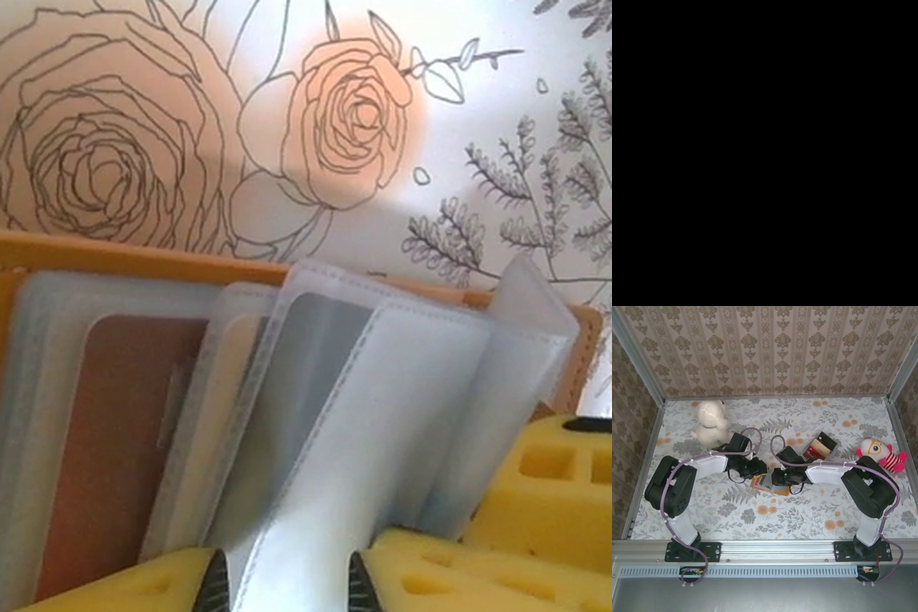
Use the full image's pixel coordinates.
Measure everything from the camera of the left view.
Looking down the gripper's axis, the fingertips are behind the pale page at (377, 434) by 2 centimeters.
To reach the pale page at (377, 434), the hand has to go right.
